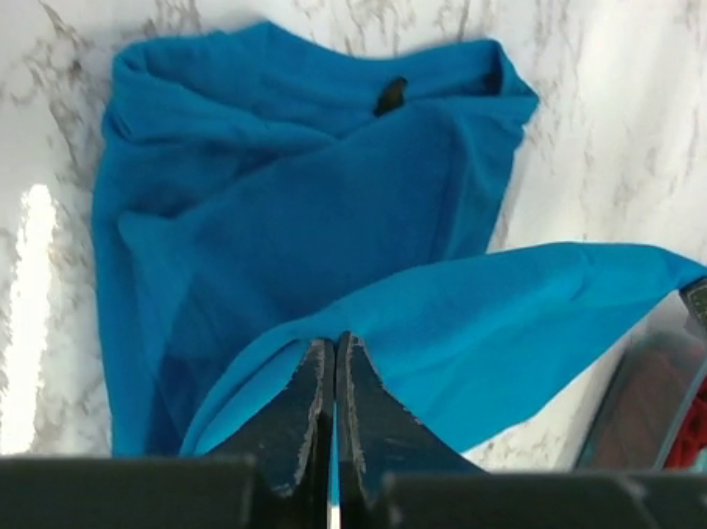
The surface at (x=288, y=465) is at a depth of seven centimetres.
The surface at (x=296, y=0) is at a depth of twenty-five centimetres.
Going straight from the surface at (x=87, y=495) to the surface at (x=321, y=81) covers twenty-four centimetres.
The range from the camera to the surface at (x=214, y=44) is twenty-two centimetres.
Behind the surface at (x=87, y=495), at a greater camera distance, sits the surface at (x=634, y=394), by fifty-four centimetres.
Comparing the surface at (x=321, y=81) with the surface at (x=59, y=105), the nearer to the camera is the surface at (x=59, y=105).
